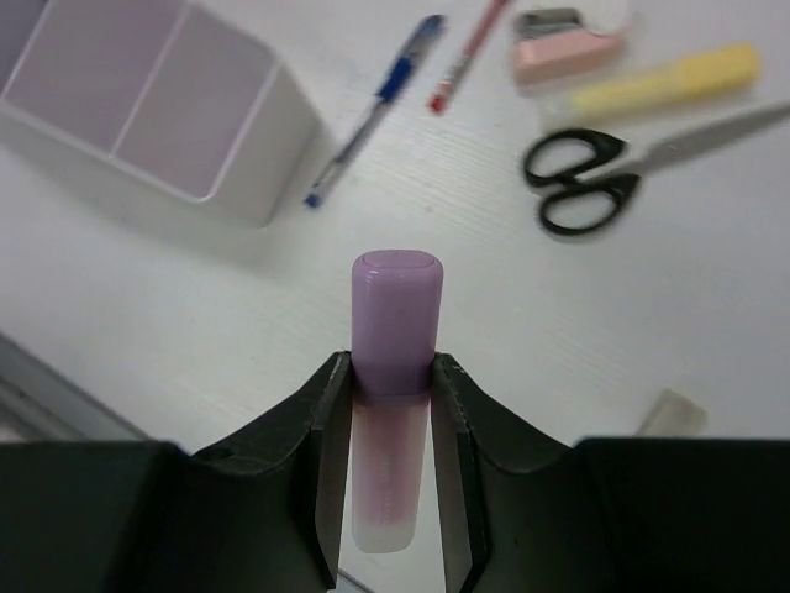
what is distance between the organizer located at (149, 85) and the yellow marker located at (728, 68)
Approximately 31.0 cm.
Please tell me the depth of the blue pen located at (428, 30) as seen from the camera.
Roughly 31.2 cm.
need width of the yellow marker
I'd say 2.1 cm.
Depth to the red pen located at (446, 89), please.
Depth: 30.8 cm.
